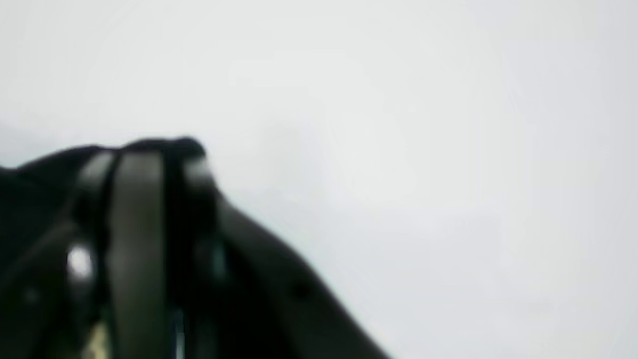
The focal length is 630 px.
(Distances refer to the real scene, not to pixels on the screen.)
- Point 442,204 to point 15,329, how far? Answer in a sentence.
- Between point 442,204 and point 15,329, the distance is 18.3 inches.
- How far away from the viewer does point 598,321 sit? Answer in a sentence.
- Point 598,321 lies at roughly 21.6 inches from the camera.
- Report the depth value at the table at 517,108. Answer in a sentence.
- The distance from the camera to the table at 517,108 is 20.2 inches.
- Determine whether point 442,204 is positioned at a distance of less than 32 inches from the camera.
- yes
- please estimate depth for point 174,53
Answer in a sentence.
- The range from the camera to point 174,53 is 18.0 inches.
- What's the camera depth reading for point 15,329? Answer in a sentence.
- Point 15,329 has a depth from the camera of 2.8 inches.
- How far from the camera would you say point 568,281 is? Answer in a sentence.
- From the viewpoint of this photo, point 568,281 is 21.3 inches away.
